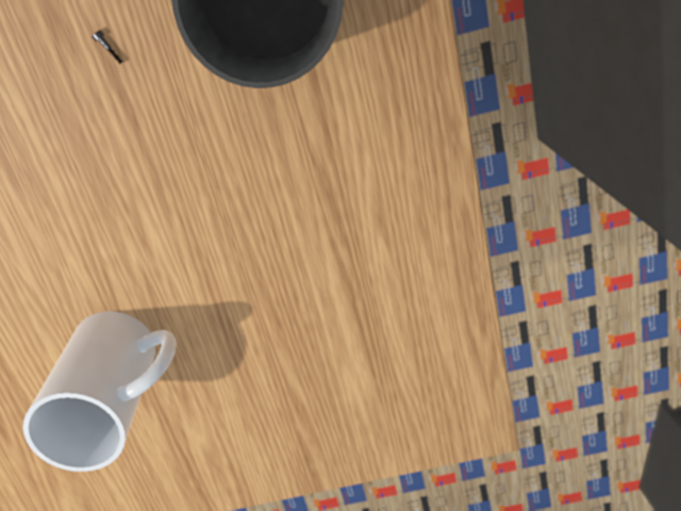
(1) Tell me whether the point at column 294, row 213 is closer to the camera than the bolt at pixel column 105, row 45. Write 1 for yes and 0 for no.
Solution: 0
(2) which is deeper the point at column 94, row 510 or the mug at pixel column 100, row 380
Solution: The point at column 94, row 510
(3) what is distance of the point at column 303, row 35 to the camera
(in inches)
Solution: 16.1 inches
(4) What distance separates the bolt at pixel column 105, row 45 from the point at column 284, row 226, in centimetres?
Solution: 17.0 centimetres
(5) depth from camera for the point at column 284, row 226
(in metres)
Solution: 0.469 metres
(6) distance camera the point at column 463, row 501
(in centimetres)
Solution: 171.9 centimetres
